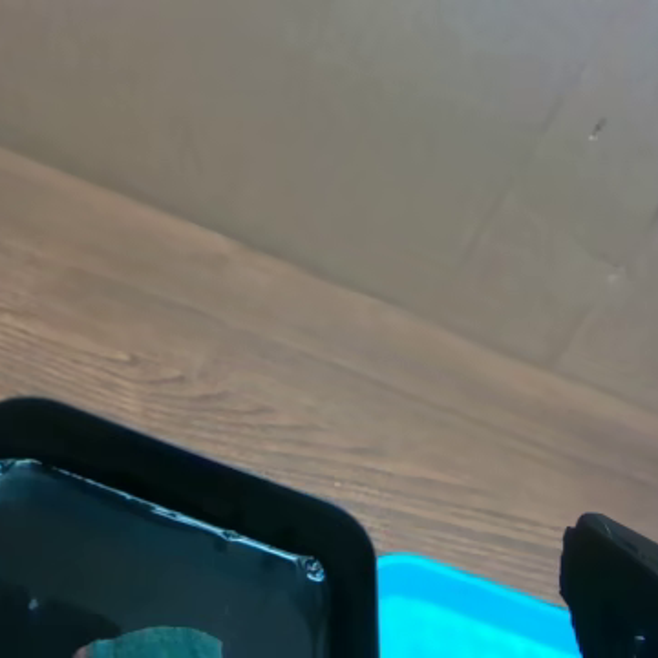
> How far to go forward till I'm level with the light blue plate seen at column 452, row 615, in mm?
144
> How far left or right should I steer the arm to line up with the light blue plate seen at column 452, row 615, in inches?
3.6 to the right
